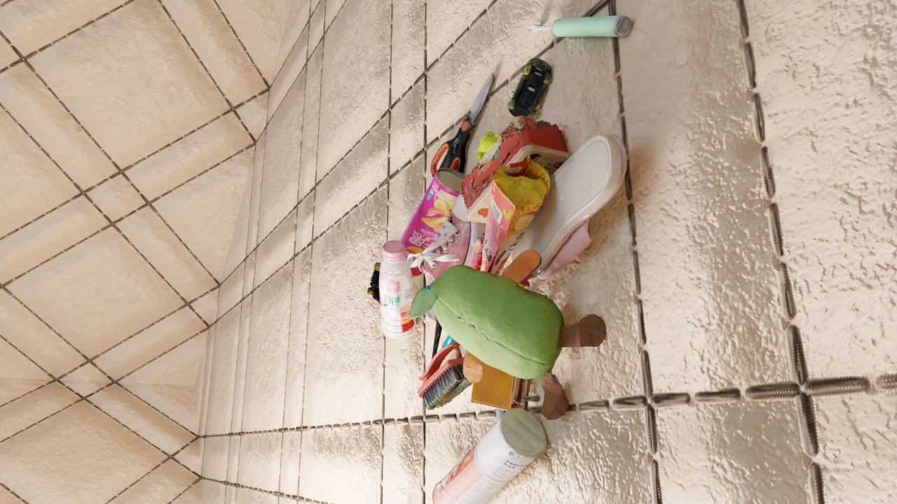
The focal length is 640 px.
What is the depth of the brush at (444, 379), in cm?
104.8
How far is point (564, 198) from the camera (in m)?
0.80
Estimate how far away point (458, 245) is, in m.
1.03
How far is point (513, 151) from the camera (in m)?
0.90
